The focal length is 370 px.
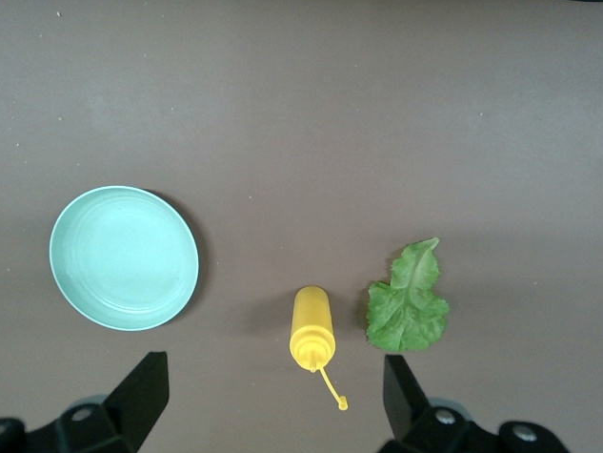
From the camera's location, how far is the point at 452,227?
1.621 ft

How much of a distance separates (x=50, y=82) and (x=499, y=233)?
62.2 cm

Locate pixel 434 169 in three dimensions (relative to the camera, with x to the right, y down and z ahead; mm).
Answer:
(174, -75, 481)

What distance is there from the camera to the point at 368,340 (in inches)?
20.70

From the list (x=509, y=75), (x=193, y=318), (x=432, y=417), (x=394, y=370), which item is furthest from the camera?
(x=193, y=318)

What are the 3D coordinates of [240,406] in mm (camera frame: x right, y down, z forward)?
(-91, 270, 548)

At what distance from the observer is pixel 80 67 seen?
0.468 m

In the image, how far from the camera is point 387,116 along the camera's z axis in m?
0.470

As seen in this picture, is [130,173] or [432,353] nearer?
[130,173]

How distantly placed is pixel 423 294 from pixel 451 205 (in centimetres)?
12.4

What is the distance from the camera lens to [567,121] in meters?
0.466

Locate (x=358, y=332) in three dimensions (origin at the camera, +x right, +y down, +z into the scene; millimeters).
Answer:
(82, 151, 524)

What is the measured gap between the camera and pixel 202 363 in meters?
0.537

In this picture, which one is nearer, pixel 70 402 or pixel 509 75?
pixel 509 75

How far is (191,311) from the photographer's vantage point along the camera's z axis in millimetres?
523

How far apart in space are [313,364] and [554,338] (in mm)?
382

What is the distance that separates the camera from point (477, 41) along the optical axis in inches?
17.81

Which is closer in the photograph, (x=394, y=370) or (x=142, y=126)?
(x=394, y=370)

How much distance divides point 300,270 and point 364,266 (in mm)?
88

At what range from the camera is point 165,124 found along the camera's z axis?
478mm

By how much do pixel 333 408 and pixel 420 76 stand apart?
478 millimetres

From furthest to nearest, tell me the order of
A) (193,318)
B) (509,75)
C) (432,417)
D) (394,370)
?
1. (193,318)
2. (509,75)
3. (394,370)
4. (432,417)

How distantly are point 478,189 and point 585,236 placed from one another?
0.534 feet
